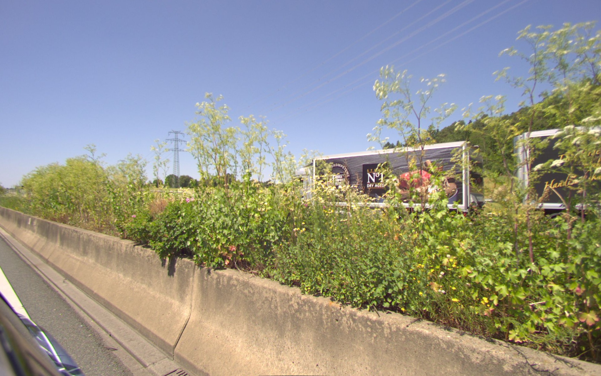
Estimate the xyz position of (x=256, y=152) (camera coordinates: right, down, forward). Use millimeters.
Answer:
(-453, -387, 3592)

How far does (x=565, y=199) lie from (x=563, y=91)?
0.90 meters

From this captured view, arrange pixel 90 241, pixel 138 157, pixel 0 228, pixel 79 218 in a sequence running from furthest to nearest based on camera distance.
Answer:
pixel 0 228, pixel 138 157, pixel 79 218, pixel 90 241

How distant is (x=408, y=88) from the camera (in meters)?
2.49

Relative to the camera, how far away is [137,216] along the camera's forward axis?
408 centimetres

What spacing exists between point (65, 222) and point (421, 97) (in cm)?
825

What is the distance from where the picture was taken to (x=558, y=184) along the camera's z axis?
73.3 inches

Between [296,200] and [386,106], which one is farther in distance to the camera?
[296,200]

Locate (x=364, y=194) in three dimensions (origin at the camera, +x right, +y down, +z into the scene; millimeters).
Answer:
(615, 63, 2791)

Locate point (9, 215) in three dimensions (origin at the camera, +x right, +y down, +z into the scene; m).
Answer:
(-12.52, 1.19, 13.65)

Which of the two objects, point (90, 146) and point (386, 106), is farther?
point (90, 146)

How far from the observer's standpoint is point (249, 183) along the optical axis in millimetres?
3578

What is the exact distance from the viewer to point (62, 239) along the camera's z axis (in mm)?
6692

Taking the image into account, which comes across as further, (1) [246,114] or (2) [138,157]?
(2) [138,157]

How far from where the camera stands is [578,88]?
6.23 ft

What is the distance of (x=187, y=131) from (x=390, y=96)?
2.23 m

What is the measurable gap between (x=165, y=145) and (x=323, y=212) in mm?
2293

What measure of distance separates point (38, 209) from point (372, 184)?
10059 mm

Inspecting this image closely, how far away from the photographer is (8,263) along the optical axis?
6.73 meters

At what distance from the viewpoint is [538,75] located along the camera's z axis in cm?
196

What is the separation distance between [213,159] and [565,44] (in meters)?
2.99

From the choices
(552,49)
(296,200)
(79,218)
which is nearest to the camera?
(552,49)

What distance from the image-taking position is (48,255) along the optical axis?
6.94 m
